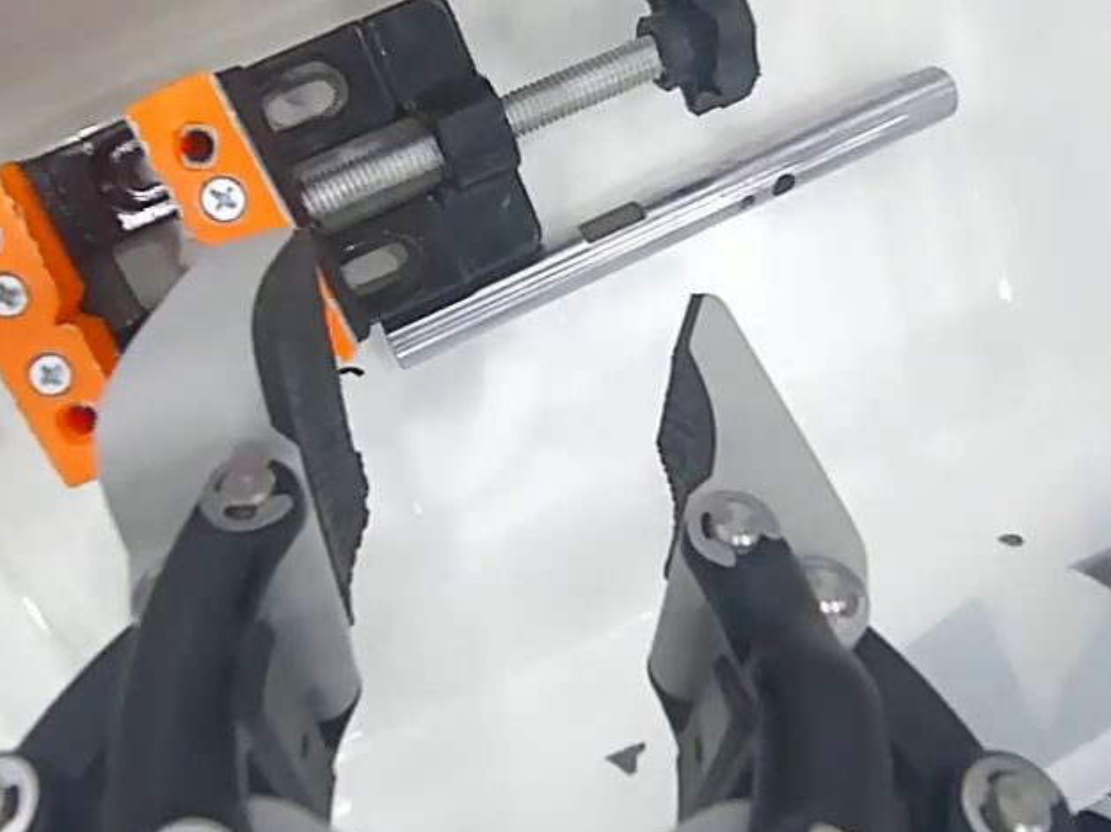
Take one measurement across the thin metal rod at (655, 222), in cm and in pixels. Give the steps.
Real size ~ 15.4 cm
Edges: (395, 344), (954, 83)
Apparent size = sqrt((954 - 395)**2 + (344 - 83)**2) = 617 px
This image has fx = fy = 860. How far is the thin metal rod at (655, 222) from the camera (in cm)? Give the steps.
Distance = focal length * real size / apparent size = 860 * 15.4 / 617 = 21.5 cm
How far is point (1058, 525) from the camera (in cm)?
21.1
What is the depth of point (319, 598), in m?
0.09
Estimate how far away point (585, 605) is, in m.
0.23
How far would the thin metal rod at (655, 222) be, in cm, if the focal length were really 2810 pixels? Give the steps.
Distance = focal length * real size / apparent size = 2810 * 15.4 / 617 = 70.1 cm
